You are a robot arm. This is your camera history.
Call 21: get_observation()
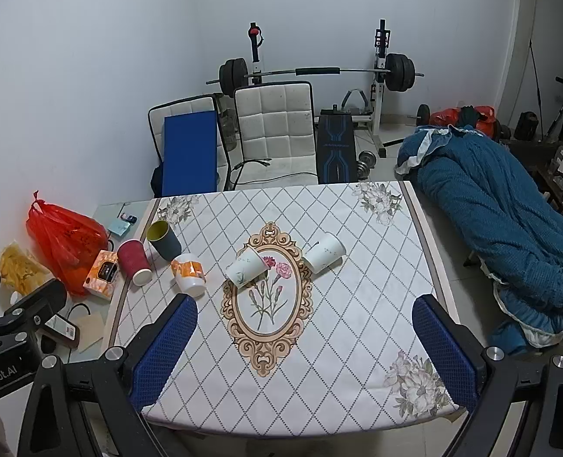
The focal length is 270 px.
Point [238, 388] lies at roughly 49 centimetres from the camera.
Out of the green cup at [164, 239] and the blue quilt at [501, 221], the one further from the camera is the blue quilt.
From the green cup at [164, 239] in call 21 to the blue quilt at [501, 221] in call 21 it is 150 centimetres.
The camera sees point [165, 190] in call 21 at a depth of 129 centimetres.
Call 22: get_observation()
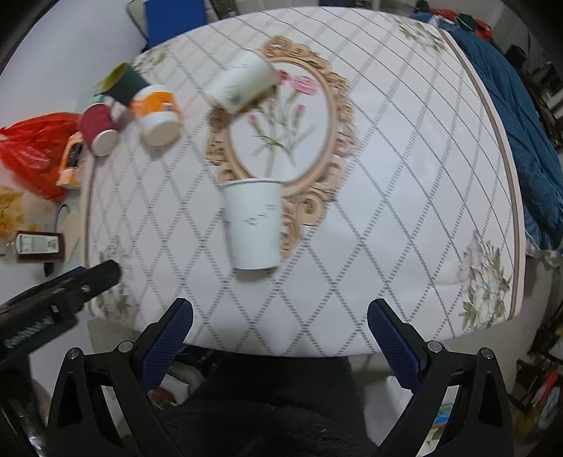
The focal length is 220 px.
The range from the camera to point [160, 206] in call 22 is 30 centimetres.
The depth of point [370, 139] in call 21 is 228 centimetres.
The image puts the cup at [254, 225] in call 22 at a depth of 22 centimetres.
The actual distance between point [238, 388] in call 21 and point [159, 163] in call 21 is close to 137 centimetres.
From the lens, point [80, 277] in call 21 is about 65 centimetres away.
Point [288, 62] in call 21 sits 203 centimetres from the camera.
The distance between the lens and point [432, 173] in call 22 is 24 centimetres.
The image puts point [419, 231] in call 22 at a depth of 24 centimetres.
